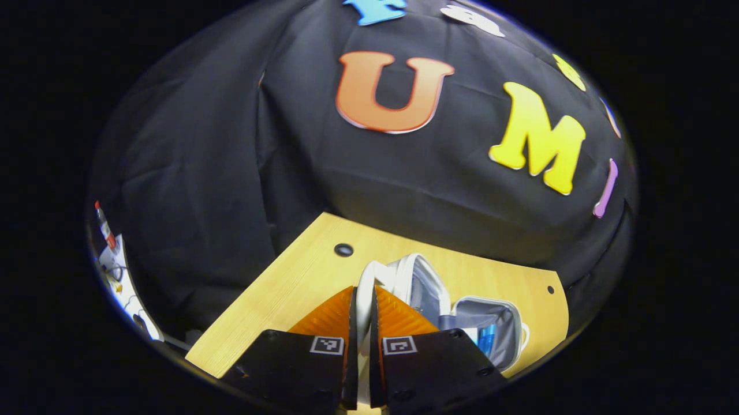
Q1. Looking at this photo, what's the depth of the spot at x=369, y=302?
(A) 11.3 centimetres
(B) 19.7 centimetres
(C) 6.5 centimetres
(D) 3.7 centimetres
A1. (A)

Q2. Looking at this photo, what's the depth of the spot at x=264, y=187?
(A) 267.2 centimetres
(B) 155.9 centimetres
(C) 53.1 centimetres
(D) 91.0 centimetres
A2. (C)

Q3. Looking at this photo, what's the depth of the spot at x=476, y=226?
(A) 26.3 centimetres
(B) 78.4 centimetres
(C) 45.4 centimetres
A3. (C)

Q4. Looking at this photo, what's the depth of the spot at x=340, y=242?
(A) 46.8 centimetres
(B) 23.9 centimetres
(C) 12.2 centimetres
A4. (A)

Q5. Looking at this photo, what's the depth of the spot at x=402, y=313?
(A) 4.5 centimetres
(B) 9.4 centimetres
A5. (B)

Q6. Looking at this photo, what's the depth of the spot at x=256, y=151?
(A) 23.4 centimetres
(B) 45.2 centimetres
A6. (B)

